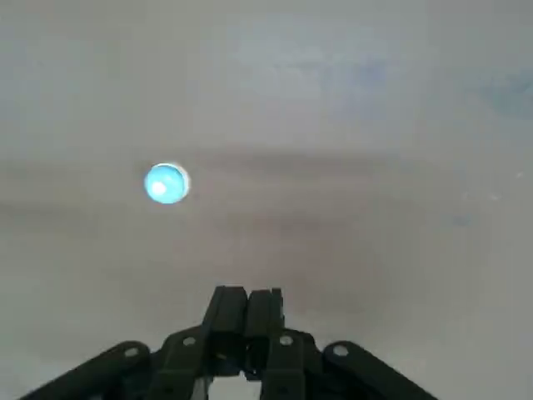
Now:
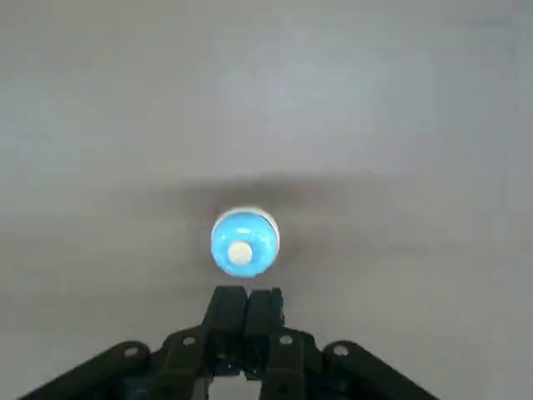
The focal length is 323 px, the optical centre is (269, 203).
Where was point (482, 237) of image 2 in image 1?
[310, 194]
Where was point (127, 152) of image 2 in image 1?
[99, 122]
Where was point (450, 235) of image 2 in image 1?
[291, 191]
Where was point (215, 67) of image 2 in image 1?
[152, 76]
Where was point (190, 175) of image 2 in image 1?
[137, 140]
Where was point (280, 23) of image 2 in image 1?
[190, 53]
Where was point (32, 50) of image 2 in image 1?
[44, 55]
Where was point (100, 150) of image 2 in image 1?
[84, 119]
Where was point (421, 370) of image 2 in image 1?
[274, 273]
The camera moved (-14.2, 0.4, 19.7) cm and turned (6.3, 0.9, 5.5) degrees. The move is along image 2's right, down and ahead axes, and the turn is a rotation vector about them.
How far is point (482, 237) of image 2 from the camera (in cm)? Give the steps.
Match in image 1: (310, 194)
Lens distortion: small
Corrected for the turn = (310, 194) rotated by (-6.3, -0.9, -5.5) degrees = (306, 226)
Shift in x = 306 - 482 = -176 px
Pixels from centre = 306 - 269 = 37 px
Depth = (focal length * move right - pixels from centre * move ahead) / shift = (323 * (-14.2) - 37 * 19.7) / (-176) = (-4586.6 - 728.9) / (-176) = -5315.5 / (-176) = 30.2 cm
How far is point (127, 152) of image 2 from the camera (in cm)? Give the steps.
Match in image 1: (99, 122)
Lens distortion: small
Corrected for the turn = (99, 122) rotated by (-6.3, -0.9, -5.5) degrees = (90, 175)
Shift in x = 90 - 127 = -37 px
Pixels from centre = 90 - 269 = -179 px
Depth = (focal length * move right - pixels from centre * move ahead) / shift = (323 * (-14.2) - (-179) * 19.7) / (-37) = (-4586.6 - (-3526.3)) / (-37) = -1060.3 / (-37) = 28.7 cm
